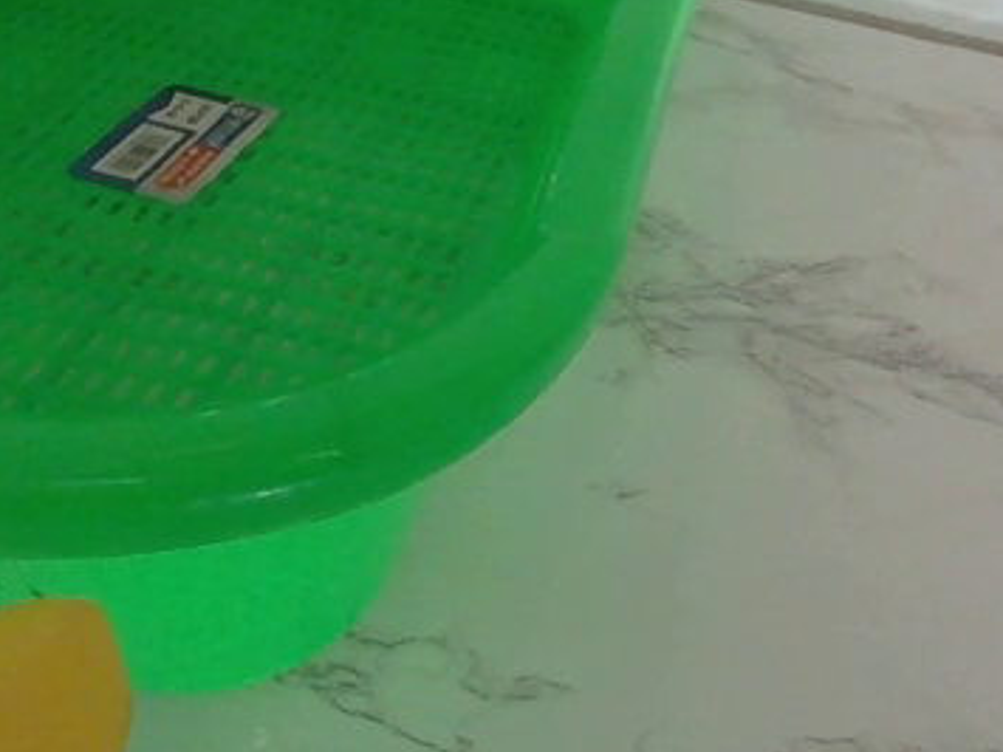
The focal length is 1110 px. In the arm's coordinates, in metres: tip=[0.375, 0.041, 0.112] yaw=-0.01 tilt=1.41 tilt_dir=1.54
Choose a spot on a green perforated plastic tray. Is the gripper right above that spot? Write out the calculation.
Green perforated plastic tray: at (589, 188)
Where the gripper would land: below the picture
Error right in the picture ≈ -0.014 m
Error up in the picture ≈ 0.085 m
Picture right, in the arm's axes = (cos(yaw), sin(yaw)) = (cos(-0.01), sin(-0.01)) = (1.000, -0.010)
Picture up, in the arm's axes = (-sin(yaw), cos(yaw)) = (0.010, 1.000)
Move = error right × picture right + error up × picture up = -0.014 × (1.000, -0.010) + 0.085 × (0.010, 1.000) = (-0.013, 0.085) m
New position = tip + move = (0.375, 0.041) + (-0.013, 0.085) = (0.362, 0.126) m
Distance to move = √((-0.013)² + 0.085²) = 0.086 m
Lined up (within 0.02 m)? 0.086 ≥ 0.02, so no
